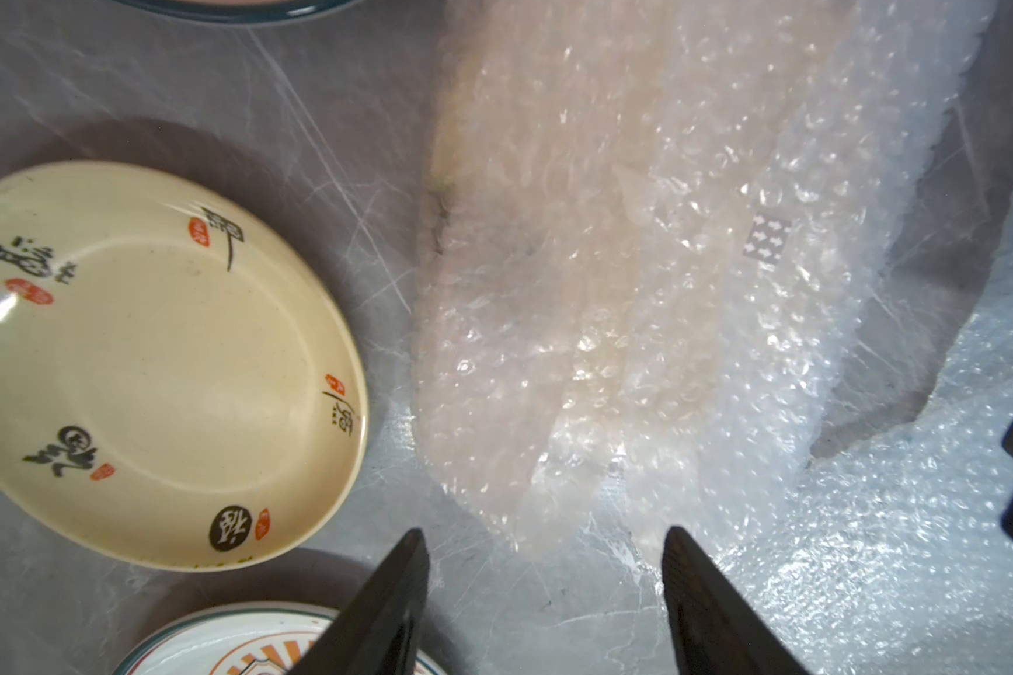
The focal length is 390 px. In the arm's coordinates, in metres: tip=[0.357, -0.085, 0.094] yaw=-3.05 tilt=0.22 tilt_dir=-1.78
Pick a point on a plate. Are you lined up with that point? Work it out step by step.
Plate: pixel (184, 417)
Going straight down, the gripper lands at: (536, 401)
Error right in the picture ≈ -0.146 m
Error up in the picture ≈ -0.002 m
Picture right, in the arm's axes = (cos(yaw), sin(yaw)) = (cos(-3.05), sin(-3.05)) = (-0.996, -0.091)
Picture up, in the arm's axes = (-sin(yaw), cos(yaw)) = (0.091, -0.996)
Move = error right × picture right + error up × picture up = -0.146 × (-0.996, -0.091) + (-0.002) × (0.091, -0.996) = (0.145, 0.015) m
Target = tip + move = (0.357, -0.085) + (0.145, 0.015) = (0.502, -0.070) m
Length of the move = √(0.145² + 0.015²) = 0.146 m
Lined up (within 0.02 m)? 0.146 ≥ 0.02, so no
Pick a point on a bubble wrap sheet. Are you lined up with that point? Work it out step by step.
Bubble wrap sheet: pixel (683, 142)
Going straight down, the gripper lands at: (536, 401)
Error right in the picture ≈ 0.055 m
Error up in the picture ≈ 0.097 m
Picture right, in the arm's axes = (cos(yaw), sin(yaw)) = (cos(-3.05), sin(-3.05)) = (-0.996, -0.091)
Picture up, in the arm's axes = (-sin(yaw), cos(yaw)) = (0.091, -0.996)
Move = error right × picture right + error up × picture up = 0.055 × (-0.996, -0.091) + 0.097 × (0.091, -0.996) = (-0.046, -0.102) m
Target = tip + move = (0.357, -0.085) + (-0.046, -0.102) = (0.311, -0.187) m
Length of the move = √((-0.046)² + (-0.102)²) = 0.112 m
Lined up (within 0.02 m)? 0.112 ≥ 0.02, so no
